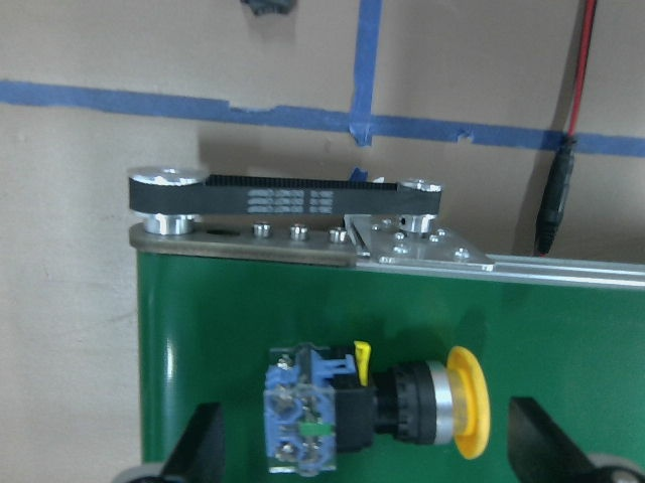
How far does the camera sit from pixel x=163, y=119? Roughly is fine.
217 millimetres

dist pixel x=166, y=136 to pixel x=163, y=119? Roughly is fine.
8 millimetres

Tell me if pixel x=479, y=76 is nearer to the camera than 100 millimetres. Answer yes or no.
No

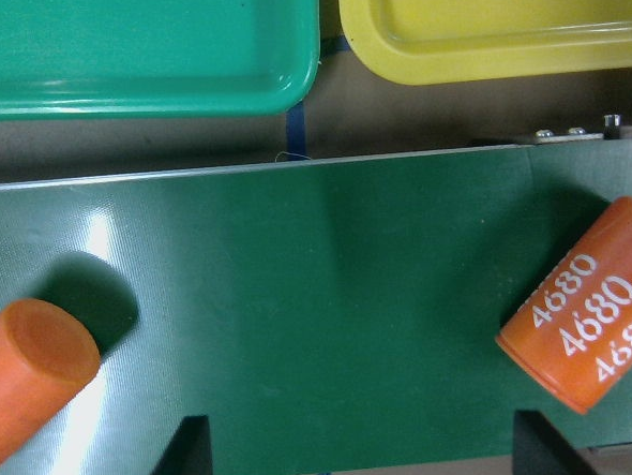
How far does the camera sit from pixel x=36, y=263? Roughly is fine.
214 millimetres

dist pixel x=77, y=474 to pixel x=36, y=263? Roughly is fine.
104 millimetres

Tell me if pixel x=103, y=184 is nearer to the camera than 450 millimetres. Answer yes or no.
Yes

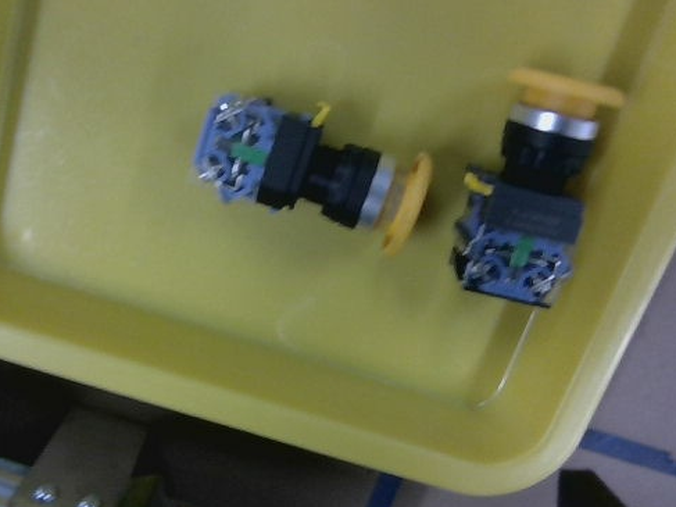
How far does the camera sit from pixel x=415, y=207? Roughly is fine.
219 millimetres

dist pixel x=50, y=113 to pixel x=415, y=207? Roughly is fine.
142 millimetres

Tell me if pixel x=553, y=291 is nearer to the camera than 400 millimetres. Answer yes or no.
Yes

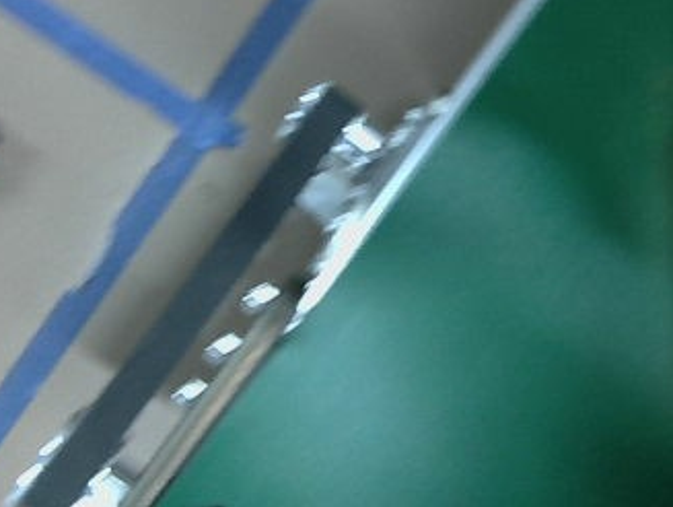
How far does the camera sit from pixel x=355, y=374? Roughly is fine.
221 millimetres

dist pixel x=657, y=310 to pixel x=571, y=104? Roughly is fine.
51 millimetres

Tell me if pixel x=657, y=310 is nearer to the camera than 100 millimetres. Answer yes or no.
No

